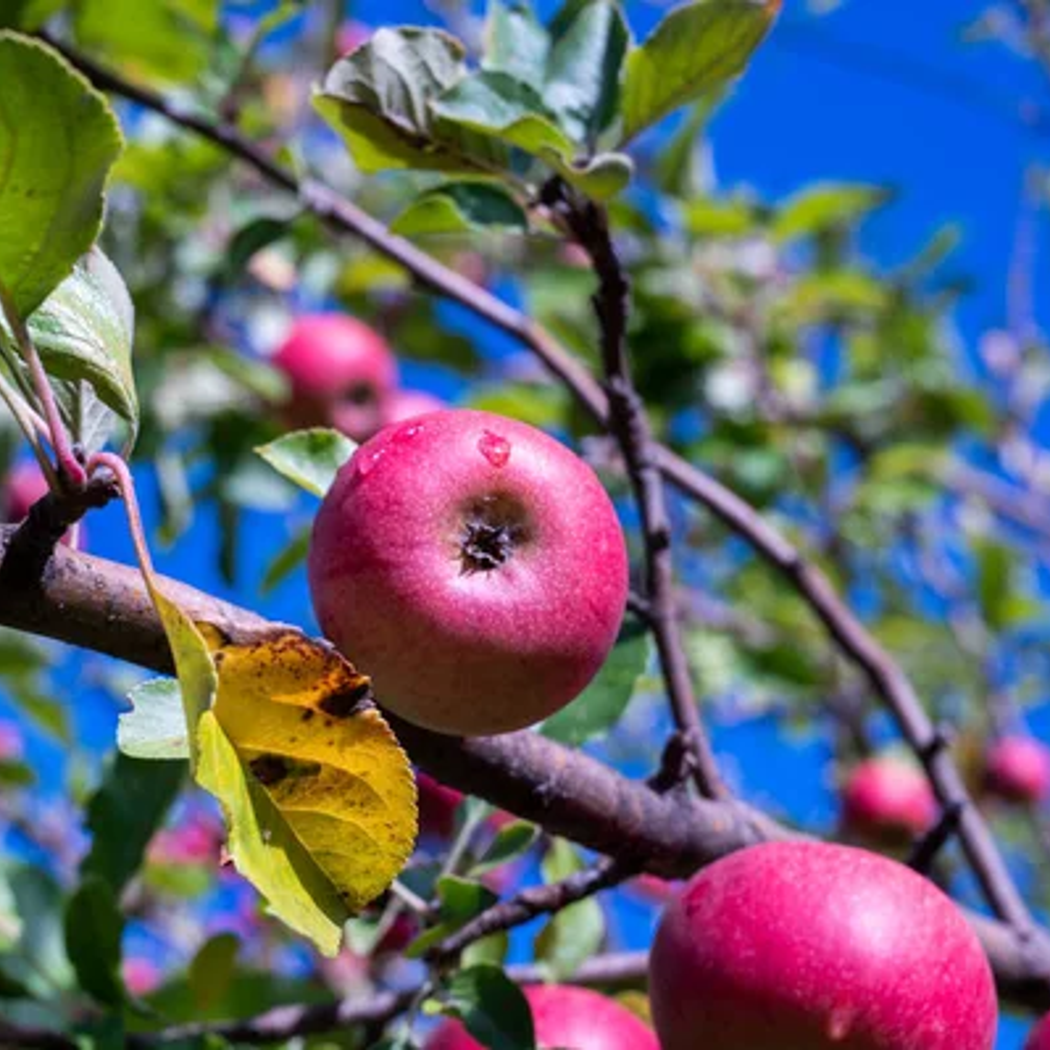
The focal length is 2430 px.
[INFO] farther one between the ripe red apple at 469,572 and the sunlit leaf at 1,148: the ripe red apple
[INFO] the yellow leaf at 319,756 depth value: 49.4 cm
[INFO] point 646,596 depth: 70.0 cm
